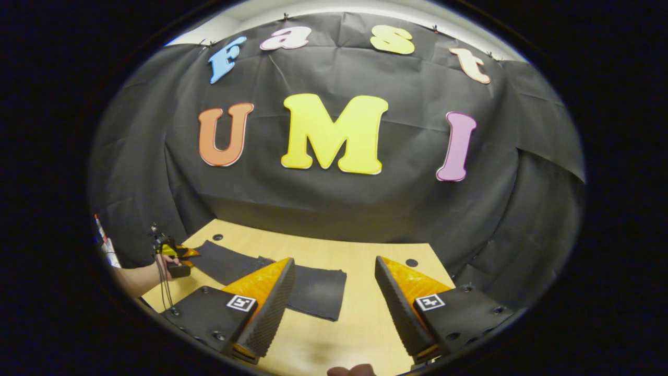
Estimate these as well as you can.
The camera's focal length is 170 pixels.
Pixel <395, 224> lies at roughly 25.4 inches from the camera.
When pixel <426, 249> and pixel <314, 95> are compared by camera distance, the farther is pixel <426, 249>.
In this image, the depth of pixel <344, 106> is roughly 19.6 inches.
Pixel <456, 205> sits 24.0 inches from the camera.
The depth of pixel <345, 141> is 21.2 inches.
The photo places pixel <298, 158> at a depth of 22.1 inches.
